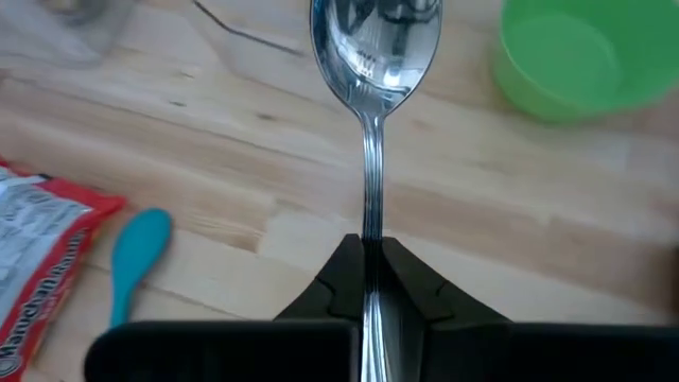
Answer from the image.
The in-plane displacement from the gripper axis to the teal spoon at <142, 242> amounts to 6.0 inches to the left and 2.5 inches down.
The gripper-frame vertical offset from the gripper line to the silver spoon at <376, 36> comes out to 2.5 inches up.
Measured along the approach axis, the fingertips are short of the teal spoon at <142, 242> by 4.8 inches.
